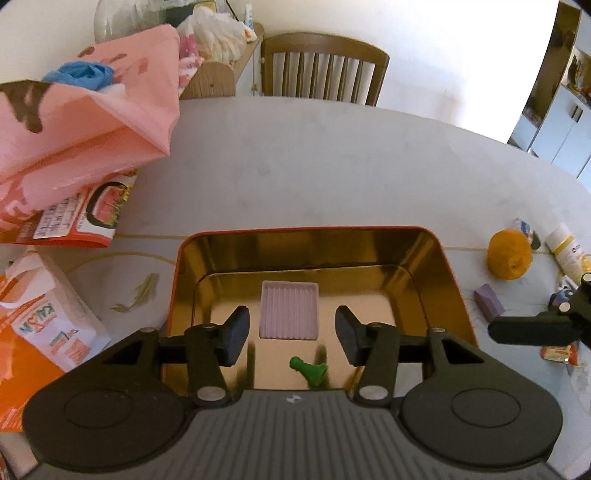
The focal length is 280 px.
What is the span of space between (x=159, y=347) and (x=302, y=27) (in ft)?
3.537

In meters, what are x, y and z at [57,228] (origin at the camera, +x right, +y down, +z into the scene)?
(-0.149, -0.011, 0.128)

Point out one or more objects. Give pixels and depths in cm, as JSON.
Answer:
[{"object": "lilac tray", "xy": [289, 310], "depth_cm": 19.4}, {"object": "pink bag", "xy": [92, 122], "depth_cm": 11.8}, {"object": "gold tin", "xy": [436, 255], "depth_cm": 18.3}]

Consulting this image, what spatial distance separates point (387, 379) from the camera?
2.52 inches

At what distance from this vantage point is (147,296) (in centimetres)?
20.8

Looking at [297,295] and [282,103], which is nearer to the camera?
[297,295]

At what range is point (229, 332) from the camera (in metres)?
0.096

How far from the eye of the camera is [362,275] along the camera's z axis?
22.8 cm

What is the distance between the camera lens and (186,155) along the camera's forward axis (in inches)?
12.66

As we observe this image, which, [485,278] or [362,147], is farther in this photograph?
[362,147]

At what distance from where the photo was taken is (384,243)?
0.661 ft

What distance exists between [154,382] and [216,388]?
0.67 inches

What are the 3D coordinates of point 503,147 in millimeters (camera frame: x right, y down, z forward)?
(444, -208, 431)

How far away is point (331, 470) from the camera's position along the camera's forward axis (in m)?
0.038

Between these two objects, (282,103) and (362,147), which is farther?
(282,103)

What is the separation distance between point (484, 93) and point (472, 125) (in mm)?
191

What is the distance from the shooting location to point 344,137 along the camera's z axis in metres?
0.364

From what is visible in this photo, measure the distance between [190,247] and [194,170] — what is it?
168 millimetres
